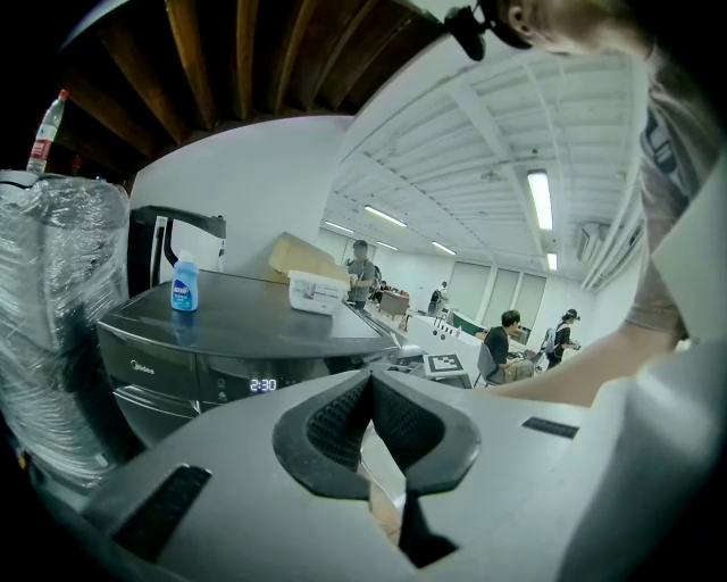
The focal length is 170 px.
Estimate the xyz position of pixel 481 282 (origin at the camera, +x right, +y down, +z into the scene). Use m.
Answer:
(3.406, -0.206, 4.569)

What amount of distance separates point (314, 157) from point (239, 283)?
5.019 feet

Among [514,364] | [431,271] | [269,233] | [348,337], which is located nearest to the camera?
[348,337]

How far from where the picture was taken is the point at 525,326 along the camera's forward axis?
151.20 inches

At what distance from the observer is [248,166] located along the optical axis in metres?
1.075

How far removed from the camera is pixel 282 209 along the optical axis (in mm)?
1393

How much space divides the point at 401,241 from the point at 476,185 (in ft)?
11.275

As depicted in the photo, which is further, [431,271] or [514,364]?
[431,271]

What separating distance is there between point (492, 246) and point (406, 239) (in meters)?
2.628

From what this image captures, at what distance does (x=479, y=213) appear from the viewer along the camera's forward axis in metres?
2.779

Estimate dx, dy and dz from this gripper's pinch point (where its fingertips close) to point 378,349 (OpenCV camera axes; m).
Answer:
(0.017, 0.074, 0.238)

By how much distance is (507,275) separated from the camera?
4.294 meters

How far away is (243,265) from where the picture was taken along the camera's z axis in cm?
131.5

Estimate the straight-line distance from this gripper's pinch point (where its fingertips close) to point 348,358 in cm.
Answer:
20.8

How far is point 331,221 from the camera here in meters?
5.443

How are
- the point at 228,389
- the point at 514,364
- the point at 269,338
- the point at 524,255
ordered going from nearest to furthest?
the point at 228,389 < the point at 269,338 < the point at 514,364 < the point at 524,255

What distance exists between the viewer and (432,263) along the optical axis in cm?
522.2

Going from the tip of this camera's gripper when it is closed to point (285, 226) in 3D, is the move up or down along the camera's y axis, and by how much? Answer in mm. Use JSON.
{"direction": "up", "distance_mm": 641}

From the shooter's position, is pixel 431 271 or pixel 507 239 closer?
pixel 507 239

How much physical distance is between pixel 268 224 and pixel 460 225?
12.794 ft

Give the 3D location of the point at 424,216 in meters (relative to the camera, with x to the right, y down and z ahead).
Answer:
(1.385, -1.766, 3.850)

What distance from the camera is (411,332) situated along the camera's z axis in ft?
12.080

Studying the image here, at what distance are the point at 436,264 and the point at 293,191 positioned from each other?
4727 mm

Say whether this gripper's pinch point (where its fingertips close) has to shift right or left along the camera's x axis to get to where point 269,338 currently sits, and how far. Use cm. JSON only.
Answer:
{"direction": "left", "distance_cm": 17.8}

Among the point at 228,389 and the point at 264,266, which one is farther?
the point at 264,266

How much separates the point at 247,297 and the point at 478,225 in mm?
4256

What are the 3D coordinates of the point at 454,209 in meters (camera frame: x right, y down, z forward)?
(1.771, -1.609, 3.053)
